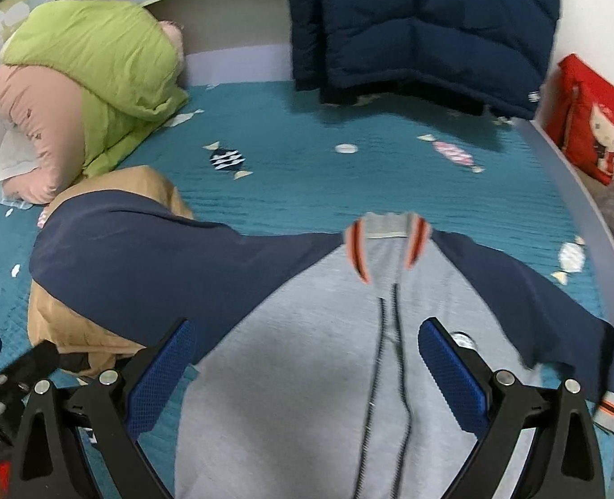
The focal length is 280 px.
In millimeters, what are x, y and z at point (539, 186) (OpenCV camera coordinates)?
(570, -149, 483)

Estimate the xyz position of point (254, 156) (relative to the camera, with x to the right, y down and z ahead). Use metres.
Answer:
(-0.111, -0.196, 0.555)

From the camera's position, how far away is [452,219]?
438mm

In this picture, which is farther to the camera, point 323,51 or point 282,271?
point 323,51

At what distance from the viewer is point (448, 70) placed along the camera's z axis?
42.7 centimetres

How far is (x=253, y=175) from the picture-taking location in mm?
516

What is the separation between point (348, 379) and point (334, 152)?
0.439 meters

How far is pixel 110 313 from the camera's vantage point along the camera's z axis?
0.241 m

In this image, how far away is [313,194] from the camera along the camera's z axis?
18.86 inches

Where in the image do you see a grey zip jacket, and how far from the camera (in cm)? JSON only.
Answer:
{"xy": [305, 381], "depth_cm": 28.9}

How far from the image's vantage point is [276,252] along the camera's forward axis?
0.397 m

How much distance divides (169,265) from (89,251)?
105 mm

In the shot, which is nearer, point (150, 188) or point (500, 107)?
point (150, 188)

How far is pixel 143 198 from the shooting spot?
295 mm

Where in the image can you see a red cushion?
(592,116)

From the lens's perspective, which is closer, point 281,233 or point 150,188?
point 150,188

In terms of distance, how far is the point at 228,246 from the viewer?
0.367 metres

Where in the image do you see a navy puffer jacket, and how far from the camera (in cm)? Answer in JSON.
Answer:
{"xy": [430, 23], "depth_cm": 36.9}

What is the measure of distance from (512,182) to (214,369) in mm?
684

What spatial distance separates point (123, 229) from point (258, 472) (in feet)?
1.030
